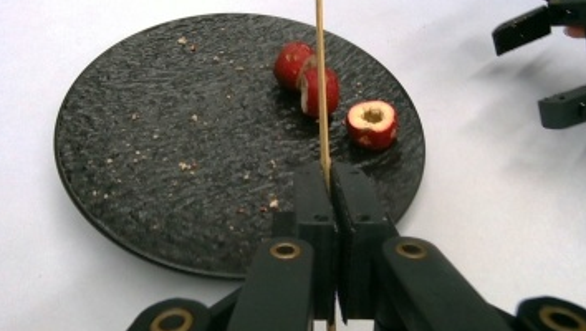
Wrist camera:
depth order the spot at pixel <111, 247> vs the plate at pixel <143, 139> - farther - The plate at pixel <143, 139>
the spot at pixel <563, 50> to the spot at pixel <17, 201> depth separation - 6.5 inches
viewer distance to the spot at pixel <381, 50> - 12.3 inches
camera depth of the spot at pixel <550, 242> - 8.2 inches
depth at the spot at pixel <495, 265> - 7.7 inches
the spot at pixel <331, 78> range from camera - 8.5 inches
